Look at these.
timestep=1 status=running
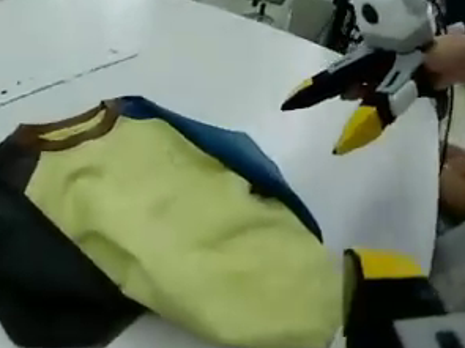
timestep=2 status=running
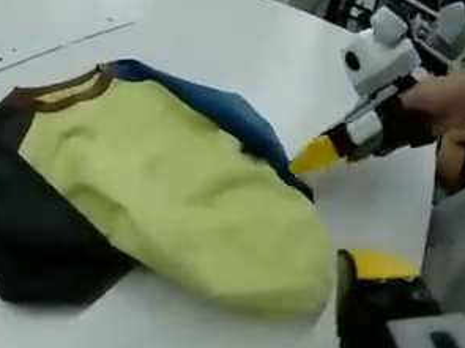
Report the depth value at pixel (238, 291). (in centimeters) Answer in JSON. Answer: {"estimate_cm": 21.1}
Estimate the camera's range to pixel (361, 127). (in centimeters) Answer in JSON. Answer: {"estimate_cm": 29.7}
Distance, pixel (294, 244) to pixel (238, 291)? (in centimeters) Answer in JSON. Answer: {"estimate_cm": 6.7}
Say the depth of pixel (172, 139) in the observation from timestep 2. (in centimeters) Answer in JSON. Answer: {"estimate_cm": 32.5}
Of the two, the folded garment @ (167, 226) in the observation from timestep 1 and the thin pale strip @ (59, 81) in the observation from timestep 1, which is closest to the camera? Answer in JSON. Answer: {"estimate": "folded garment"}
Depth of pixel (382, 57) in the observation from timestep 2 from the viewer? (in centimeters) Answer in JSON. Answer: {"estimate_cm": 30.1}
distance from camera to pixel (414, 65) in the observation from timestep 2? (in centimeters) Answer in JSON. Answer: {"estimate_cm": 30.5}
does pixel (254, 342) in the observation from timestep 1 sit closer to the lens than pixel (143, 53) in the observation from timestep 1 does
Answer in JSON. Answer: {"estimate": true}
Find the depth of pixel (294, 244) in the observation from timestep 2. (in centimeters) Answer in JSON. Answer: {"estimate_cm": 25.8}
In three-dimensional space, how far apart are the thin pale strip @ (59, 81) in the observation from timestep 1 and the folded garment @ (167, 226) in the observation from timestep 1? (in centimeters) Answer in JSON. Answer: {"estimate_cm": 33.4}
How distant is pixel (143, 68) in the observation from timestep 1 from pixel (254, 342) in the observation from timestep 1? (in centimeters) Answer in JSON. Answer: {"estimate_cm": 47.3}
